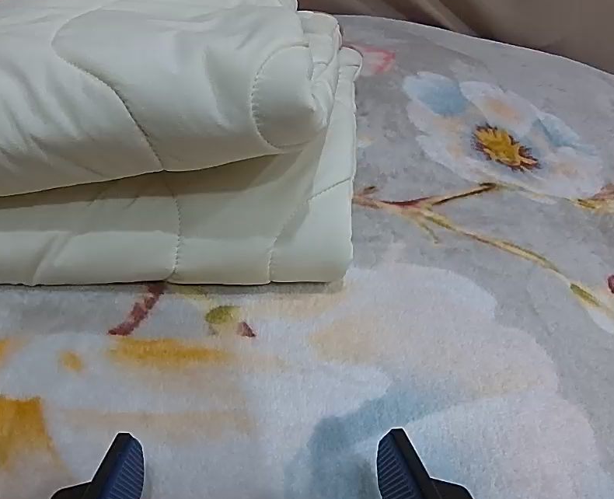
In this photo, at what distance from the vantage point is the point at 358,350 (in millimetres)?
171

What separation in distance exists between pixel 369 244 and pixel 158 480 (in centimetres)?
13.8

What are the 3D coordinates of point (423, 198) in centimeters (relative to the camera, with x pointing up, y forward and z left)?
(2.8, 25.5, -6.3)

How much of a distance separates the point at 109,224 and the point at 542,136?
1.060 feet

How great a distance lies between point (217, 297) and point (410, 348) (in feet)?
0.26

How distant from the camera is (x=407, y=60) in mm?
418

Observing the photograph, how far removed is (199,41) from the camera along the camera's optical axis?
0.17m

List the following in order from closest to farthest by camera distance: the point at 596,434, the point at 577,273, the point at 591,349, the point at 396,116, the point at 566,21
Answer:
the point at 596,434, the point at 591,349, the point at 577,273, the point at 396,116, the point at 566,21

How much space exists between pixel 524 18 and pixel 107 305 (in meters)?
0.58

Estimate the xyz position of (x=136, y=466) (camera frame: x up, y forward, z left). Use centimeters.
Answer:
(-5.5, 10.8, 4.4)

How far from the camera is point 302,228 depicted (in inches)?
7.57

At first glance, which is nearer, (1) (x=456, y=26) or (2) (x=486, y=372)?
(2) (x=486, y=372)

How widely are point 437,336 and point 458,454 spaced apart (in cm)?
5.1

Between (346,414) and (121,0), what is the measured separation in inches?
8.69

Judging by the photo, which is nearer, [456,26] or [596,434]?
[596,434]

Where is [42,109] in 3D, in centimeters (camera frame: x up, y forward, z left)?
(5.8, 16.2, 10.1)

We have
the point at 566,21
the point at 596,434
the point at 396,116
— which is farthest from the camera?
the point at 566,21

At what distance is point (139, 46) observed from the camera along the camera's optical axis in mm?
172

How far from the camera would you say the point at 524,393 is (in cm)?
16.2

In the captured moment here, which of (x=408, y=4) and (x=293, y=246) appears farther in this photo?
(x=408, y=4)

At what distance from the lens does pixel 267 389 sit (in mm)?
155

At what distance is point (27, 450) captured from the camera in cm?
12.6

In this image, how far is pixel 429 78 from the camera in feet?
1.29
